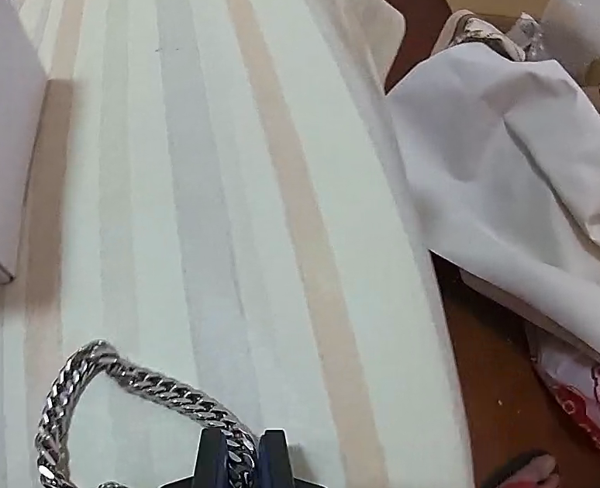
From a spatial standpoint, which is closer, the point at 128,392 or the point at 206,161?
the point at 128,392

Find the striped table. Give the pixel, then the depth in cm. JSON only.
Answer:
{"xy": [215, 167], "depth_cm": 18.0}

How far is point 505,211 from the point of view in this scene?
551mm

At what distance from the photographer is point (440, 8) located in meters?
1.049

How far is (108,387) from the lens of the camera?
137mm

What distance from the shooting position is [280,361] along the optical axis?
14.3 centimetres

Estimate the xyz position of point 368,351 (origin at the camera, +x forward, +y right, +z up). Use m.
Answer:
(0.145, 0.022, -0.033)

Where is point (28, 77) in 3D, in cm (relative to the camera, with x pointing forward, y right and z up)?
(18.6, -12.1, 8.3)

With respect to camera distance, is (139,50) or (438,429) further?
(139,50)

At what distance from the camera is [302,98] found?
200 millimetres

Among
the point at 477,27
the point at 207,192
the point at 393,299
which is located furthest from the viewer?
the point at 477,27

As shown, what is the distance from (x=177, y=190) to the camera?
0.175 meters

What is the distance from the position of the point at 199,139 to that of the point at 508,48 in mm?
616

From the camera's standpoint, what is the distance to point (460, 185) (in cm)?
61.3

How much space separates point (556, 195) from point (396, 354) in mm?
444

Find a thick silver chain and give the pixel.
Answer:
(54,420)

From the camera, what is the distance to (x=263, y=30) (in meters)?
0.227

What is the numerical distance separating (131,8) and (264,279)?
195 millimetres

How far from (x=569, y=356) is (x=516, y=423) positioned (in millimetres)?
123
